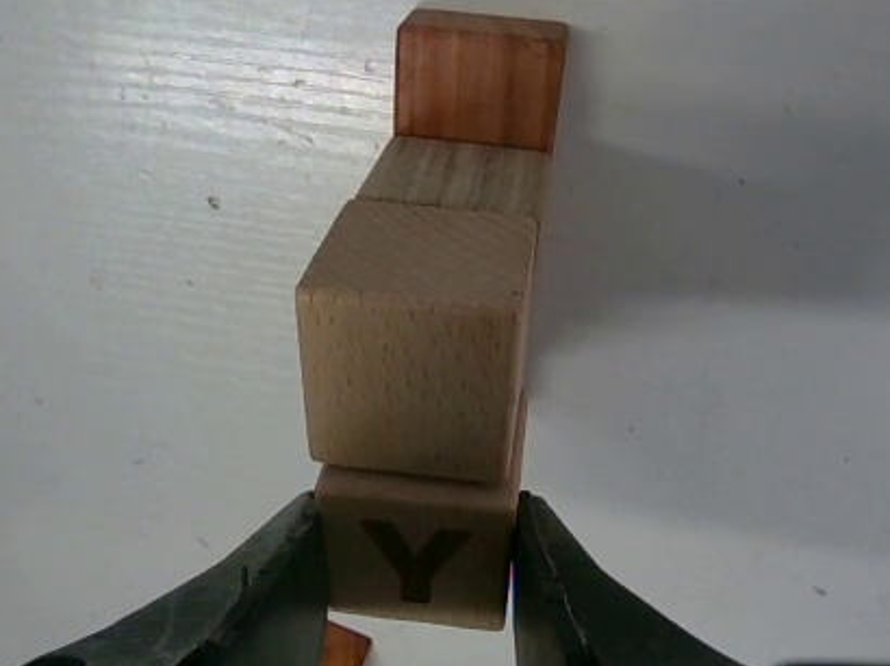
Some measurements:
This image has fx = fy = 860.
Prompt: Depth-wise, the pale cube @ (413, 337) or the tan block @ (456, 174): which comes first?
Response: It's the pale cube.

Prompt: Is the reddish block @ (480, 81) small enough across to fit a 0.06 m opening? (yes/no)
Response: yes

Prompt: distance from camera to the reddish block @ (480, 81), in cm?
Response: I'd estimate 15.1 cm.

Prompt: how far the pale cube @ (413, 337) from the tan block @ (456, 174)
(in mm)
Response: Straight line: 42 mm.

